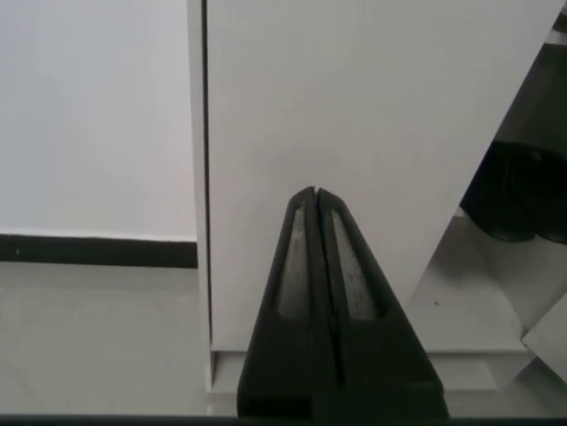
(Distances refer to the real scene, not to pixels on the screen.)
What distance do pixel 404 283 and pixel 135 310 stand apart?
567 millimetres

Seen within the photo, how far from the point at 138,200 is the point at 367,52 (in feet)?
1.962

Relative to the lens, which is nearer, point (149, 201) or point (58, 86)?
point (58, 86)

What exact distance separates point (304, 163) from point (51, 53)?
48.1 cm

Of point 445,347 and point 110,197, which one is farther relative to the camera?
point 110,197

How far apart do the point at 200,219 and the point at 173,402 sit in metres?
0.446

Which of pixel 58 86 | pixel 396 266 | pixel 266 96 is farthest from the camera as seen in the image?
pixel 58 86

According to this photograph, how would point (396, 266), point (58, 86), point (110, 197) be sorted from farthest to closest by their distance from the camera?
point (110, 197), point (58, 86), point (396, 266)

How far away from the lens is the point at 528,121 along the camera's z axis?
695 millimetres

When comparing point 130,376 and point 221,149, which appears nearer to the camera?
point 221,149

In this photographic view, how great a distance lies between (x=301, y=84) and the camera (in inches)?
12.59

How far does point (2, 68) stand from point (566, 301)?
0.942m

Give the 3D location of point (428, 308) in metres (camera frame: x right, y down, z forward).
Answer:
(0.262, 0.172, 0.693)

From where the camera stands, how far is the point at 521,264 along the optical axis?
2.294ft

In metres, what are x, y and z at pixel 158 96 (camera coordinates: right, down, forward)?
(-0.208, -0.194, 0.641)

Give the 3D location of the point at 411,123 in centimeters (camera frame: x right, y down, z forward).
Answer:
(11.7, -8.2, 35.2)

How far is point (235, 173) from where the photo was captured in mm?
372

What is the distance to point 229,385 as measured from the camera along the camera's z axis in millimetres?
692

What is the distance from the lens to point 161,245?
843 millimetres

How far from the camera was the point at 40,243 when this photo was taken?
82.0 cm

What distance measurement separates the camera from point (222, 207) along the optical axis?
39.8 centimetres

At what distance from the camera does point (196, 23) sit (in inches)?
11.04

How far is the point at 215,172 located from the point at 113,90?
375 mm
